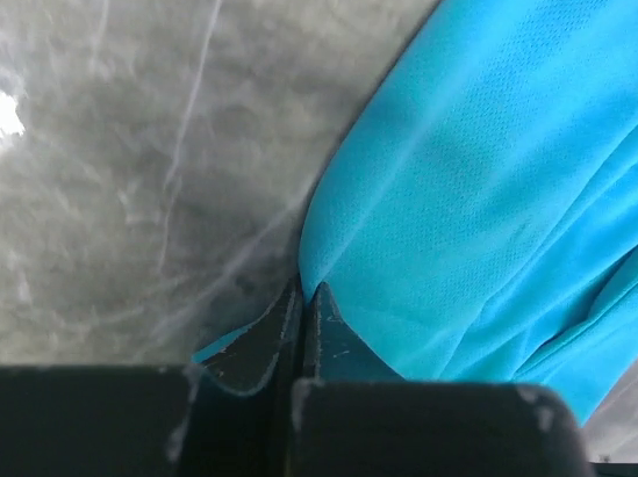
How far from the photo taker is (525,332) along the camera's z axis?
0.204 meters

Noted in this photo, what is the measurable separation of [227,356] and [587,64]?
14.8 centimetres

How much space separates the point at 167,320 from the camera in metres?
0.140

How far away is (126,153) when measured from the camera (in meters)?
0.114

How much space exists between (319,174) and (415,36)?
49mm

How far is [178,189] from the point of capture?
12.3 cm

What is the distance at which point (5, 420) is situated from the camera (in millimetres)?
32

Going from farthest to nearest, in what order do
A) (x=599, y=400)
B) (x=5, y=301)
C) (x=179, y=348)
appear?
(x=599, y=400) → (x=179, y=348) → (x=5, y=301)

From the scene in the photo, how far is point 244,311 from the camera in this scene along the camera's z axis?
14.9 cm

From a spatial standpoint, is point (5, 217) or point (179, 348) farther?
point (179, 348)

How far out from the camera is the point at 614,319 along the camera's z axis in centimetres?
21.6

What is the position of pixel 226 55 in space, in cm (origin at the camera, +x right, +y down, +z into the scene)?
(-2.3, -4.6, 11.3)

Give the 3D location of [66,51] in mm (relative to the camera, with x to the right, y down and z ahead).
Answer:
(-55, -41, 100)

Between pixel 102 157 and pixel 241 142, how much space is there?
0.114 feet

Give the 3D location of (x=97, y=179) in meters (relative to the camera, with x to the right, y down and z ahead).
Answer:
(-0.055, -0.015, 0.114)

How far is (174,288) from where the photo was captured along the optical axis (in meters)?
0.136

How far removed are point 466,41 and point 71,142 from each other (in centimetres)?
10.9

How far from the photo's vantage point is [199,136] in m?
0.119

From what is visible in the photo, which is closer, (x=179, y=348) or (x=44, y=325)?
(x=44, y=325)

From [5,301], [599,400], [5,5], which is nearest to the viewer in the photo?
[5,5]

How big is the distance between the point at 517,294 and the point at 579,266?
0.032m

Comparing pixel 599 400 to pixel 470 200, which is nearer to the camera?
pixel 470 200
